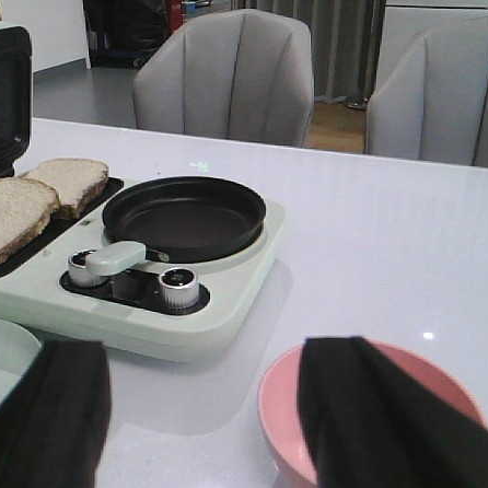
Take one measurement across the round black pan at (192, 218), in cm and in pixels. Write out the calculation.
Physical size ≈ 15.7 cm
Edges: (103, 219), (263, 219)
Apparent size = 263 - 103 = 160 px
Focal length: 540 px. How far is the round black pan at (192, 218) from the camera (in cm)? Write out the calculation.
Depth = focal length * physical size / apparent size = 540 * 15.7 / 160 = 53.0 cm
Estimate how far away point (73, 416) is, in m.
0.08
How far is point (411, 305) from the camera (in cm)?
51.7
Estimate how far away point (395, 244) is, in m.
0.62
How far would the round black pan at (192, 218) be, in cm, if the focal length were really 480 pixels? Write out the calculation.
Depth = focal length * physical size / apparent size = 480 * 15.7 / 160 = 47.1 cm
